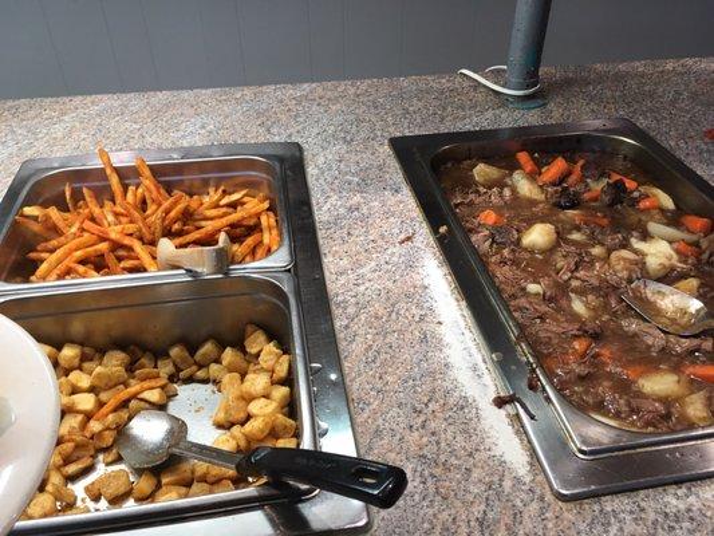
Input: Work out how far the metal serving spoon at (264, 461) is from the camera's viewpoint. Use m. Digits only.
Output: 0.814
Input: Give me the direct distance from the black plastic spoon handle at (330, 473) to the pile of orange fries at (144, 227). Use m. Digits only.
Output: 0.542
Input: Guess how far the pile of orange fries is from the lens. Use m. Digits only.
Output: 1.189
